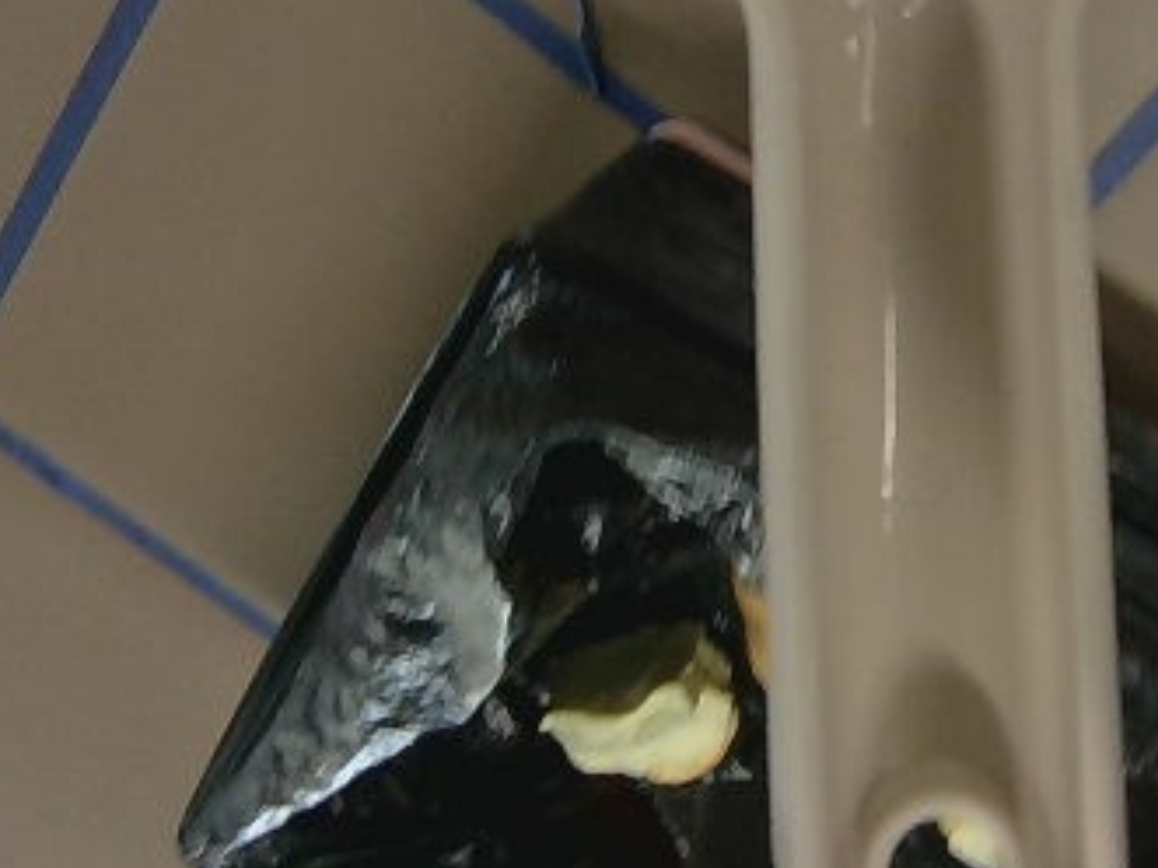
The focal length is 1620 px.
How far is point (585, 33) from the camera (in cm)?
41.8
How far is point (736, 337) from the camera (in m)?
0.37
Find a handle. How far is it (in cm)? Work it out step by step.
Pixel: (932, 456)
Endpoints: (767, 530), (1102, 514)
Span in the image = √((1102 − 767)² + (530 − 514)²) = 335 px
True span ≈ 3.0 cm
Distance = focal length × true span ÷ span in the image = 1620 × 3.0 ÷ 335 = 14.5 cm
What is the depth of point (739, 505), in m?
0.37
